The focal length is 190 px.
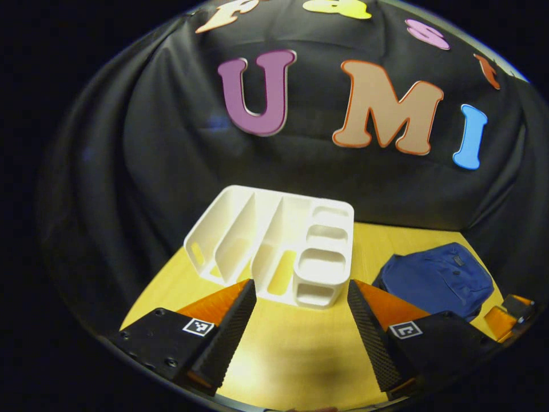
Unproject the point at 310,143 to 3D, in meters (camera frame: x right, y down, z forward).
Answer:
(0.097, -0.201, 0.483)

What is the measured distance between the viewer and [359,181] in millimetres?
520

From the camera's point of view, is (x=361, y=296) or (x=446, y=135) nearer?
(x=361, y=296)

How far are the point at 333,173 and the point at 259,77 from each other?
1.313ft

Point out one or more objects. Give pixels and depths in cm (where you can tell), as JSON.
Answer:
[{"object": "bag", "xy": [437, 280]}, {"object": "shelf", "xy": [283, 252], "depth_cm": 52.6}]

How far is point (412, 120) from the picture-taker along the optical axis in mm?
345

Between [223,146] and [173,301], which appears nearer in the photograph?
[173,301]

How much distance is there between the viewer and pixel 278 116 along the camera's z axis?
451mm

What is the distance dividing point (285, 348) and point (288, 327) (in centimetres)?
5.7

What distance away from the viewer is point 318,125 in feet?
1.442

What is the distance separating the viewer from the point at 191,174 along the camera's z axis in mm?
637

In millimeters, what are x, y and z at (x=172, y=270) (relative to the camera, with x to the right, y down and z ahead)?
(-297, 199, 433)

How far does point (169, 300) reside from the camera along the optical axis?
34.7cm

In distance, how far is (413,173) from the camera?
17.52 inches

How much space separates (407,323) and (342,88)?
521mm

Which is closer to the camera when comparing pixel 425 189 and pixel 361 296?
pixel 361 296

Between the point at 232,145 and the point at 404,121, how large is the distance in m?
0.525

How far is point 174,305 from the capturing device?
13.15 inches
